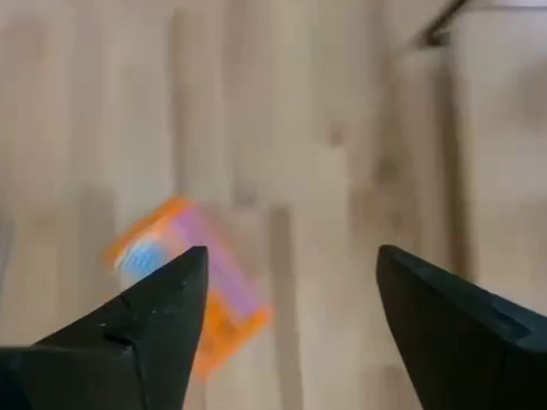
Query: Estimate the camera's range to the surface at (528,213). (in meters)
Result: Approx. 0.273 meters
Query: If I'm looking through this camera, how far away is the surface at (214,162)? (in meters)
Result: Approx. 0.296 meters
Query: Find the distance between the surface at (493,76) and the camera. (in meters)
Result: Approx. 0.276 meters
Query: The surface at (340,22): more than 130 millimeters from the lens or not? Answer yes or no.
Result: Yes
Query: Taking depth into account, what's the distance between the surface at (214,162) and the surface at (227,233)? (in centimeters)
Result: Approx. 5.4 centimeters
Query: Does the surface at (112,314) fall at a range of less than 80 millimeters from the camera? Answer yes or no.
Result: Yes
